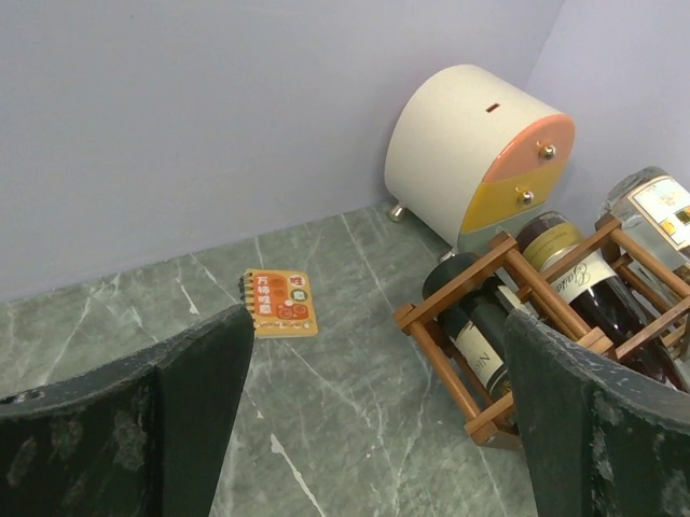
How far forward until the jaws are level with the wine rack seen at column 490, row 431? About 37 mm.
what's the side-to-side gap from the fingers to the wine rack seen at column 490, row 431 From here, 74 mm right.
how much further forward from the jaw tips to the dark bottle seen at column 592, row 290 205 mm or so.
I need to line up with the dark bottle seen at column 592, row 290. How far sideways? Around 210 mm right.
